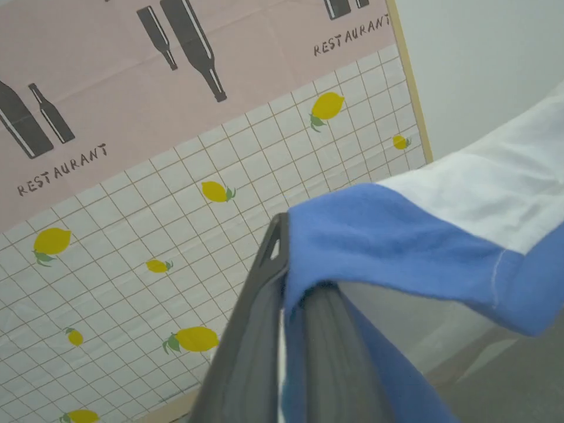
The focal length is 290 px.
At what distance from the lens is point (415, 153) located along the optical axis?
0.671 meters

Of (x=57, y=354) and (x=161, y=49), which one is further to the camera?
(x=57, y=354)

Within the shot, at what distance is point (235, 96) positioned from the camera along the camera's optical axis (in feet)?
1.755

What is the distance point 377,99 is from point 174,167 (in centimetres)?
43.9

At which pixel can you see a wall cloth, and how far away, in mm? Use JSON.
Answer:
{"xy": [140, 206], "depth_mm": 556}

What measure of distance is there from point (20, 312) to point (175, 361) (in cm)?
34.1

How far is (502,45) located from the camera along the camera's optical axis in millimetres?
710

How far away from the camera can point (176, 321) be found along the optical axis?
66.1cm

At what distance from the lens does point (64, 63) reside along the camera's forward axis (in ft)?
1.471

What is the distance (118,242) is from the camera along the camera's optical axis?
0.569 metres

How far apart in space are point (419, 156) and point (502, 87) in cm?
34.1

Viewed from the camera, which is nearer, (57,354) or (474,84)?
(57,354)

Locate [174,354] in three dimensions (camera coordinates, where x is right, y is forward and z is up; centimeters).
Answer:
(-25.7, 69.0, -34.0)

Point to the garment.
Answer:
[423, 234]

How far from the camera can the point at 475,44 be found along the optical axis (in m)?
0.688

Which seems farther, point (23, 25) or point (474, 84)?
point (474, 84)

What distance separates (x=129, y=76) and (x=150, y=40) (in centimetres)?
7.1

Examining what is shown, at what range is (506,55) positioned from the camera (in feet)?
2.376

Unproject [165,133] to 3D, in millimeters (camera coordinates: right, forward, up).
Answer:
(-215, 525, 144)
